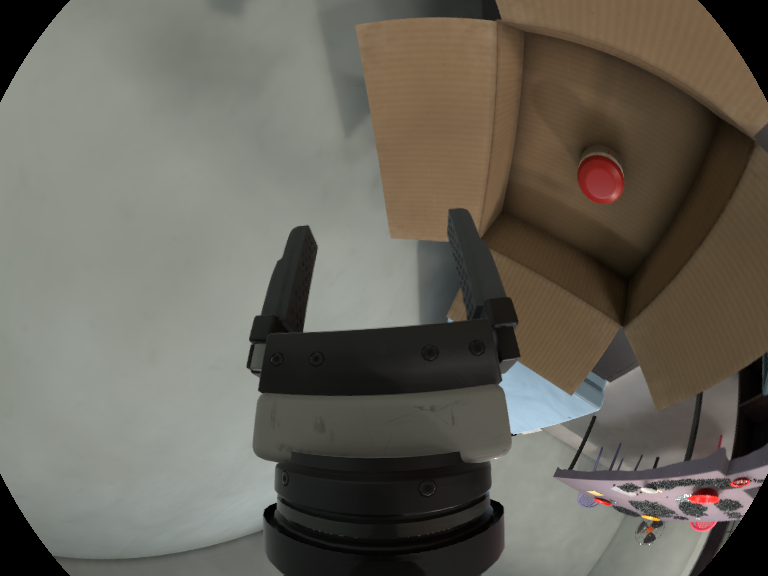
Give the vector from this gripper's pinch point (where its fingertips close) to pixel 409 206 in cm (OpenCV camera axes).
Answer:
(3.7, -8.0, 20.8)

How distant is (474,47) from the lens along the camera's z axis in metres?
0.153

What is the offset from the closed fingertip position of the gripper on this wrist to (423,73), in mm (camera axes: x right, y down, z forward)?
(41, -179, 61)

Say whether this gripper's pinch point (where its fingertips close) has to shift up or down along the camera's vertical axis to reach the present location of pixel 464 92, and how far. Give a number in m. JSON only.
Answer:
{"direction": "up", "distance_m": 0.165}

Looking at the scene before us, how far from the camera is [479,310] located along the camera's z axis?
0.287 ft

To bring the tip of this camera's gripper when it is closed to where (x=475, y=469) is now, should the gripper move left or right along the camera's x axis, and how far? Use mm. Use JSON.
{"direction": "right", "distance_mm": 23}

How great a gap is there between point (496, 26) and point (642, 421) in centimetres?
293.2

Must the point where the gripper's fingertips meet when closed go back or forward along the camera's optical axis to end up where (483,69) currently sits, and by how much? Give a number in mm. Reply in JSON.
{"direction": "forward", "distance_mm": 43}

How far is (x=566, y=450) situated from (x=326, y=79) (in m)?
4.450

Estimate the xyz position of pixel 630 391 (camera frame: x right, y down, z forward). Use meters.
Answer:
(1.970, 0.827, 1.253)

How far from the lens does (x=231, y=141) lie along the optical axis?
0.901 ft

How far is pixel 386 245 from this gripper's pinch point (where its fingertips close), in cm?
60.4

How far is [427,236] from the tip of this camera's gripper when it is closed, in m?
0.261

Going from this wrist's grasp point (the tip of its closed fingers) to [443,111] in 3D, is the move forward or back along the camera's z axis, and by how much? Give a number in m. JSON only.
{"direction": "forward", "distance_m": 0.092}

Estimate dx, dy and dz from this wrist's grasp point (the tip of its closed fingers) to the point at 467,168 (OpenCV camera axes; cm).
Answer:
(10.1, -11.0, 14.3)

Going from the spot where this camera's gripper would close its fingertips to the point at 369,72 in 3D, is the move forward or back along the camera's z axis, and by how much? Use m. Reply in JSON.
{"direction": "forward", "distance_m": 0.068}

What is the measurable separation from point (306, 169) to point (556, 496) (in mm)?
4416

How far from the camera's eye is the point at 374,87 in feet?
0.683

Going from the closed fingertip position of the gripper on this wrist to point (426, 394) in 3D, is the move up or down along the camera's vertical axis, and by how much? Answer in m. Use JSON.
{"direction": "down", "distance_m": 0.057}

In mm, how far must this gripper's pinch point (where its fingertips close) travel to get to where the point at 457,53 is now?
205
